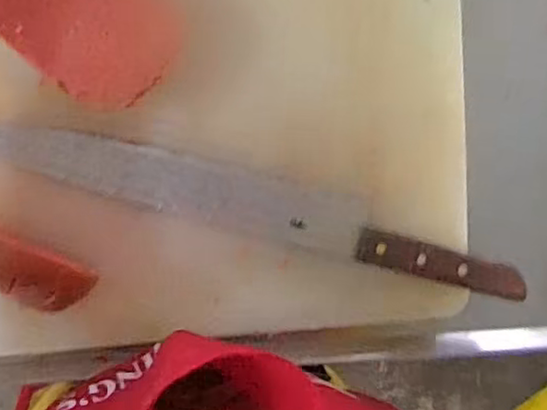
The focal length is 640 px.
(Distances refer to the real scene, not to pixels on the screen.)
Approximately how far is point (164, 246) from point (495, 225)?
0.281 metres

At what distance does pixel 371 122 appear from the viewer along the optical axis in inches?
18.52

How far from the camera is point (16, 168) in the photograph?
0.432 m

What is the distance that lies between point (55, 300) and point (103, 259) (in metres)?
0.044

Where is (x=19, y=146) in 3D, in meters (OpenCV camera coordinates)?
(-0.173, -0.040, 0.430)

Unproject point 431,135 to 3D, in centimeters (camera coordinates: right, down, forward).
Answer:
(11.6, -5.1, 47.8)

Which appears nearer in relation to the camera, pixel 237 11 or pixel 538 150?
pixel 237 11

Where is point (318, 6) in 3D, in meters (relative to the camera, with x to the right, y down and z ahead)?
(0.031, -0.140, 0.454)

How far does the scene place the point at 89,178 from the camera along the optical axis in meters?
0.440

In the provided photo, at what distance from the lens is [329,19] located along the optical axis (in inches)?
17.92

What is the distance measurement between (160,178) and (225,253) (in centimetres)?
7.1

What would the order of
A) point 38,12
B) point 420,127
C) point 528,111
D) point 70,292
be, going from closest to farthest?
point 38,12 < point 70,292 < point 420,127 < point 528,111

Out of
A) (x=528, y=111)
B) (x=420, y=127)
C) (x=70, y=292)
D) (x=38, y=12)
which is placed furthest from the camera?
(x=528, y=111)

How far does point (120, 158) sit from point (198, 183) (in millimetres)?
56

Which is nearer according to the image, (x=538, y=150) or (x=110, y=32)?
(x=110, y=32)

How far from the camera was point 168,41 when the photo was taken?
0.402 meters

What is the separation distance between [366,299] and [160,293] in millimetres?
152

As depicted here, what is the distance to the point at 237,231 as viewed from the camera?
45.8 cm

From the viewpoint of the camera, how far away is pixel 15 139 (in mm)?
429

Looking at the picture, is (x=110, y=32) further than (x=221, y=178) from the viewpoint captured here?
No

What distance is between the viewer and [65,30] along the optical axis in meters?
0.387

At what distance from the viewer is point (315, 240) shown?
1.537 feet

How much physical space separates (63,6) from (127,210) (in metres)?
0.140
